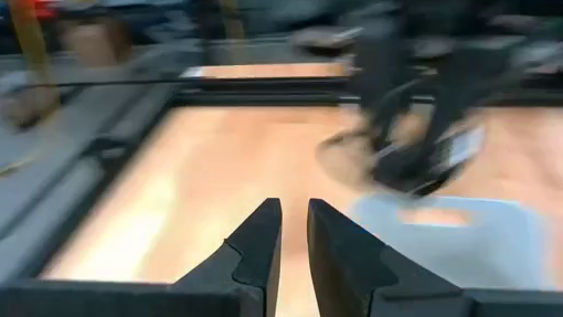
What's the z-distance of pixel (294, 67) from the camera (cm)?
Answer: 72.2 centimeters
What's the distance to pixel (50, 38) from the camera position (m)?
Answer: 3.443 meters
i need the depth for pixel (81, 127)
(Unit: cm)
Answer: 258.3 centimeters
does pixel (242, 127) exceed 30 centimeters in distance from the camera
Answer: Yep
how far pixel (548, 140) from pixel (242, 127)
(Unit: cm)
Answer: 41.7 centimeters
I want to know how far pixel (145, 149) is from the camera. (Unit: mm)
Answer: 559 millimeters
